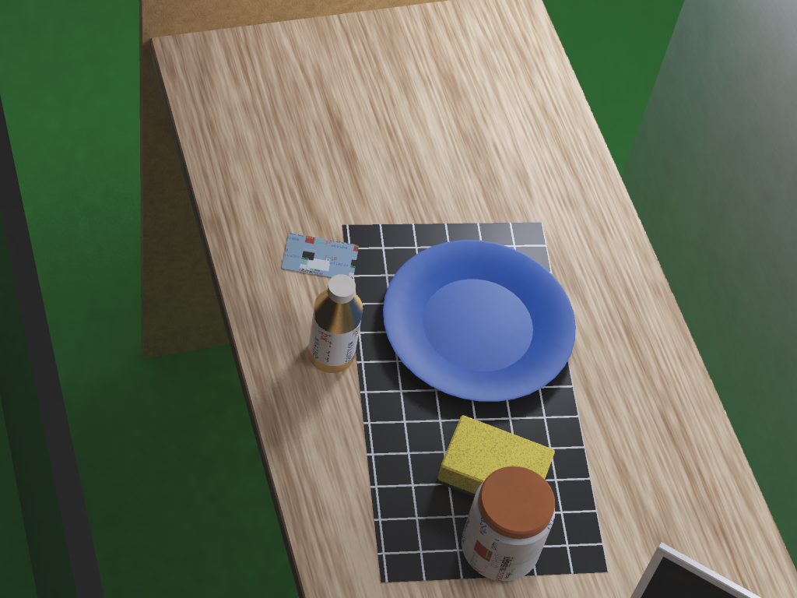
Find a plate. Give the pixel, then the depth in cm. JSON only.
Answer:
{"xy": [479, 320], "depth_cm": 203.2}

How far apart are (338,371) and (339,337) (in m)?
0.073

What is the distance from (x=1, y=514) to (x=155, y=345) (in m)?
0.374

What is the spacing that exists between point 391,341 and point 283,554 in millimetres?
798

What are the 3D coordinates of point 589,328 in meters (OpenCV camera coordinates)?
(0.228, 0.036, 2.050)

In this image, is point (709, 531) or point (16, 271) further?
point (709, 531)

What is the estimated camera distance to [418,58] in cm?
226.6

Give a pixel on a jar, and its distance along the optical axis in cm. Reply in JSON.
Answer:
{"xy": [508, 523], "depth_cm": 176.0}

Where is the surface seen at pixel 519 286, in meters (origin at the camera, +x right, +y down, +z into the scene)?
(0.145, -0.014, 2.062)

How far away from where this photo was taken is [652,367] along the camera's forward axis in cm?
202.9

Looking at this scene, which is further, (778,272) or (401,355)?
(778,272)

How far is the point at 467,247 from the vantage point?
2.077m

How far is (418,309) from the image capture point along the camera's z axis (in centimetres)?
202.7

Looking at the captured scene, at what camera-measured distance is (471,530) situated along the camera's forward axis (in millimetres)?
1808

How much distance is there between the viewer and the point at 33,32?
3.234 metres

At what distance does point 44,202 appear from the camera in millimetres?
3012

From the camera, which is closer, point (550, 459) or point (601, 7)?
point (550, 459)

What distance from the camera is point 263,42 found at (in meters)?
2.249

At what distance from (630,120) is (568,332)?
1342 millimetres
